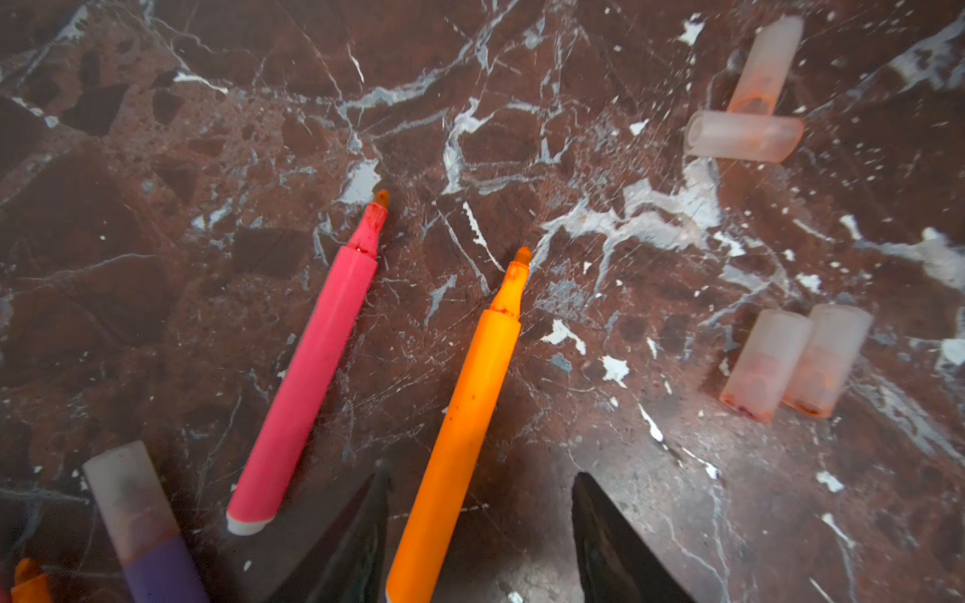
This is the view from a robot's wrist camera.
With only leftward moves allowed in the camera's view, which of the red-pink pen @ [308, 376] or the orange pen @ [459, 417] should be moved to close the gap between them?
Answer:
the orange pen
A scanner reads this picture one horizontal line at a time, beginning with the top line. Which of the purple pen @ [156, 569] or the orange pen @ [459, 417] does it reach first?
Answer:
the orange pen
In a horizontally flipped copy of this photo, which side of the purple pen @ [156, 569] would the orange pen @ [459, 417] be on: left or right?
Answer:
left
After spinning the image a full circle, would the purple pen @ [156, 569] lie right or left of centre?
Answer:
left
To close the horizontal gap between the red-pink pen @ [308, 376] and the gripper by moving only the red-pink pen @ [308, 376], should it be shifted right or left?
Answer:
right
